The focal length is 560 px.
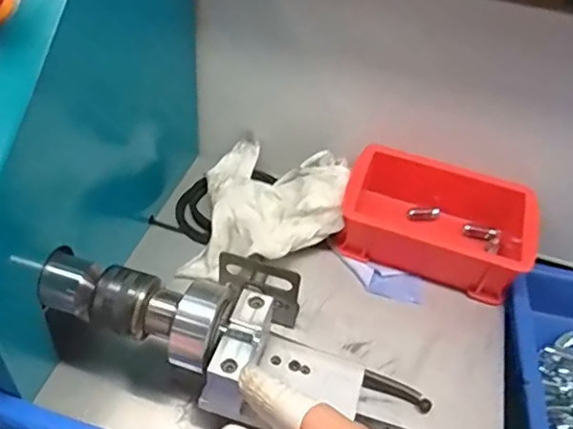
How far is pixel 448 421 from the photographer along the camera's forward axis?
15.07 inches

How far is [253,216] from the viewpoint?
0.48 metres

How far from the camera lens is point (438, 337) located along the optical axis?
433 millimetres

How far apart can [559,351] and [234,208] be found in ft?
0.92

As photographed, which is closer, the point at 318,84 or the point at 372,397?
the point at 372,397

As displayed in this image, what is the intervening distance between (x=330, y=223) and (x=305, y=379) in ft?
0.48

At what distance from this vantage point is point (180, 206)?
51.0cm

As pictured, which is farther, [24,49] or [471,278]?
[471,278]

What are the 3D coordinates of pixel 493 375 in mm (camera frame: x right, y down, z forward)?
(151, 118, 416)

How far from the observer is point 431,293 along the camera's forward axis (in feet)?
1.51

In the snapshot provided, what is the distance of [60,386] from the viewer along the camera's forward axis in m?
0.38

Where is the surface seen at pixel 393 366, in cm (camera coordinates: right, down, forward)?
(7.7, 11.0, 41.0)

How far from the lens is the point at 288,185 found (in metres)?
0.49

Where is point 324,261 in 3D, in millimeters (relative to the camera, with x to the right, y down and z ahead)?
(32, 40, 476)

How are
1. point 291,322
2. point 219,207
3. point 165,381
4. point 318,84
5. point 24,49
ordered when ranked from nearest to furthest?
point 24,49, point 165,381, point 291,322, point 219,207, point 318,84

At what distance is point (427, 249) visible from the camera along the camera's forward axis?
456 millimetres

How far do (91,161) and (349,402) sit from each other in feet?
1.02

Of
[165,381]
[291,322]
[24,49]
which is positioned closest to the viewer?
[24,49]

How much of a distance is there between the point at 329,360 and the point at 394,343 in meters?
0.07

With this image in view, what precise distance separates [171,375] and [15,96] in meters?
0.21

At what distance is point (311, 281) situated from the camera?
46.0cm

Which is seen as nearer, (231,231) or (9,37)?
(9,37)
